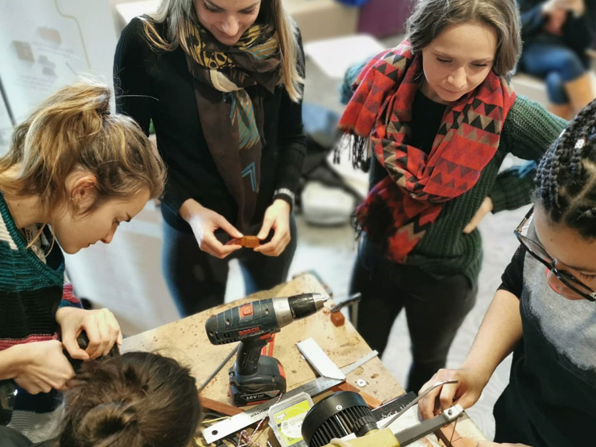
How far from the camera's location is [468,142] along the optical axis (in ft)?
4.32

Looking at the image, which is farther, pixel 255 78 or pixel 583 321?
pixel 255 78

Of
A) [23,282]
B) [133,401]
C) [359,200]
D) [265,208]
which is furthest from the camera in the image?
[359,200]

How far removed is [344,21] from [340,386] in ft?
12.6

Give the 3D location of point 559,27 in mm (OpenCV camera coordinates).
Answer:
(1560, -1169, 3319)

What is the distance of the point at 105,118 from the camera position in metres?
1.21

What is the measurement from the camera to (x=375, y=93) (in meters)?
1.42

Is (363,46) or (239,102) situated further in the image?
(363,46)

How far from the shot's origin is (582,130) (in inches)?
32.5

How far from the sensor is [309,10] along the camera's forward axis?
4.29 metres

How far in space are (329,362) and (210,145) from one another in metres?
0.64

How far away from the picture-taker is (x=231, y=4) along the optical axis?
1.28 meters

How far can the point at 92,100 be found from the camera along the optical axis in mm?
1195

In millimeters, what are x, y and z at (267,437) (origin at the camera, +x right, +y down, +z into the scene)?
(-67, 469, 1208)

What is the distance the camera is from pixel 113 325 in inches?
49.3

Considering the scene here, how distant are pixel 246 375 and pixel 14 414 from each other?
56 cm

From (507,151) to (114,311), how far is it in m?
1.74

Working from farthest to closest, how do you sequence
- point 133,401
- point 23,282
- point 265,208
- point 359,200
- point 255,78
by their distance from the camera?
point 359,200 → point 265,208 → point 255,78 → point 23,282 → point 133,401

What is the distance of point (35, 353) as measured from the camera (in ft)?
3.76

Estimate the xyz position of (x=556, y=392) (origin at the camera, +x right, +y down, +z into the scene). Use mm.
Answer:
(515, 335, 1078)

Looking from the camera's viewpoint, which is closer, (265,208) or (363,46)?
(265,208)

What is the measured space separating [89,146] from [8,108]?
3.36 ft

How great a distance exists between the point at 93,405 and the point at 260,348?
0.43 m
